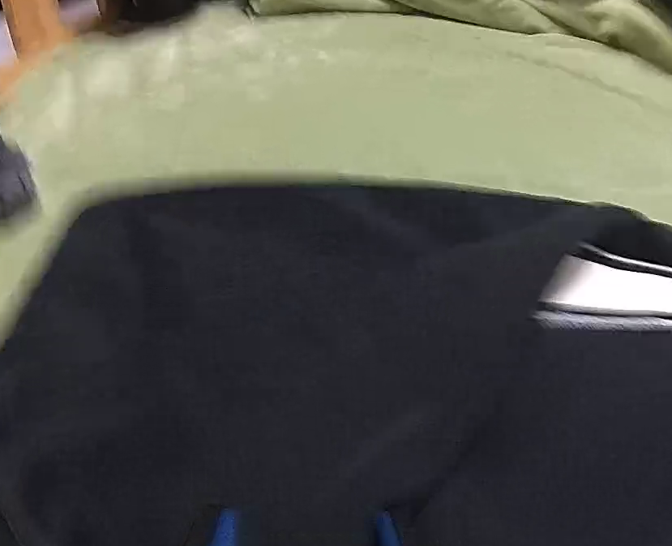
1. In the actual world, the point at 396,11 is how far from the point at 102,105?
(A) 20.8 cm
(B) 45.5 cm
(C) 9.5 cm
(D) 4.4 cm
(B)
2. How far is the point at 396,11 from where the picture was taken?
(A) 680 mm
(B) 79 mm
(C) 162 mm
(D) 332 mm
(A)
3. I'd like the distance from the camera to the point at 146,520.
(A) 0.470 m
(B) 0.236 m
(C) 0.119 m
(C)
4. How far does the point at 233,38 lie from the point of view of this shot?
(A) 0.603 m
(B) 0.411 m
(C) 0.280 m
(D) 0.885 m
(A)
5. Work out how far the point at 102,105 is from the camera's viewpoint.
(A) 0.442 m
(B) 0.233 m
(A)
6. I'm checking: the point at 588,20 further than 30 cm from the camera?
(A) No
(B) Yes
(B)
